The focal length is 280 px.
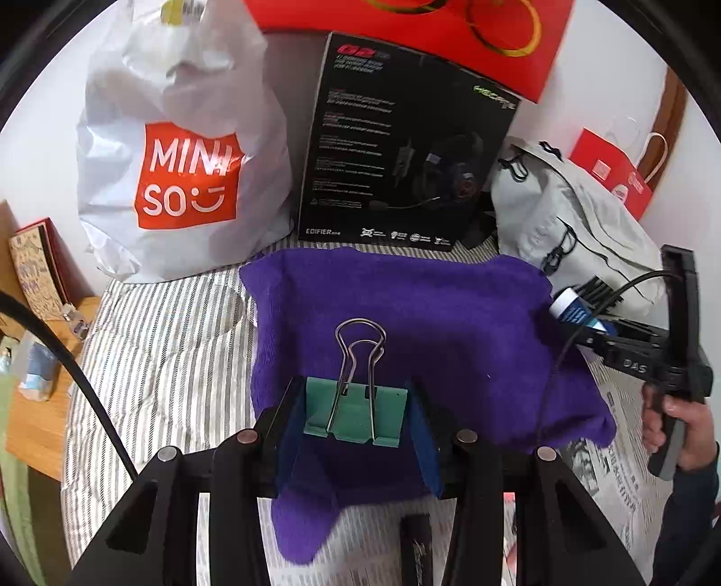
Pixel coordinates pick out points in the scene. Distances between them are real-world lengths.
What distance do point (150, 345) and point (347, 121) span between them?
26.9 cm

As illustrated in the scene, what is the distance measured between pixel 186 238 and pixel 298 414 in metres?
0.184

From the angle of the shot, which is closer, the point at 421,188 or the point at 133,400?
the point at 133,400

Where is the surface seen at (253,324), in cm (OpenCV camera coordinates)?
(-9.1, 1.1, 23.3)

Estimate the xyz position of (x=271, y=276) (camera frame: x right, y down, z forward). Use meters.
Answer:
(-0.070, -0.031, 0.224)

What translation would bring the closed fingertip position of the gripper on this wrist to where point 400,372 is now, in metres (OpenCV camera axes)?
(0.038, 0.015, 0.095)

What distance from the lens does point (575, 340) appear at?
199mm

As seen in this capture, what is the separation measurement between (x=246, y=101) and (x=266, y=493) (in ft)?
0.644

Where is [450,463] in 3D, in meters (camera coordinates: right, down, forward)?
(0.027, 0.043, 0.068)

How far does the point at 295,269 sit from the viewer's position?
0.794 feet

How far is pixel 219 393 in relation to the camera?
0.188 m

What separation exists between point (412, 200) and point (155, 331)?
0.298 metres

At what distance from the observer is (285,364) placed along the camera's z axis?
19.1 centimetres

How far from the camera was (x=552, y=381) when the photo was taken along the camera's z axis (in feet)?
0.818

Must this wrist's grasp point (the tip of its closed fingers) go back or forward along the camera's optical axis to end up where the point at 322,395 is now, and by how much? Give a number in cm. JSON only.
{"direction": "back", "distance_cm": 1.9}

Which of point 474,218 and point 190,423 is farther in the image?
point 474,218

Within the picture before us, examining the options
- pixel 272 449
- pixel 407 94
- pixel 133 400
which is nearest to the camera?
pixel 272 449

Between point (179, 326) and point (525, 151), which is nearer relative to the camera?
point (179, 326)

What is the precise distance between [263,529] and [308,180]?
11.79 inches

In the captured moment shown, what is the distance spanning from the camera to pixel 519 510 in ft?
0.183

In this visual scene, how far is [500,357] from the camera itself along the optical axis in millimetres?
256

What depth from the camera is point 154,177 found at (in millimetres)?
146

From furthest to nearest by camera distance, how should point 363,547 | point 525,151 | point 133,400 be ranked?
1. point 525,151
2. point 133,400
3. point 363,547

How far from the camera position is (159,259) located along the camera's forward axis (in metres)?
0.206

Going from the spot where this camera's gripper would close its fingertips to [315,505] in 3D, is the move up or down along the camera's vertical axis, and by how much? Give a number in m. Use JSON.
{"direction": "down", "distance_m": 0.068}

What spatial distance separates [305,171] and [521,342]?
299mm

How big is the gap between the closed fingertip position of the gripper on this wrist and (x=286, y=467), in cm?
6.0
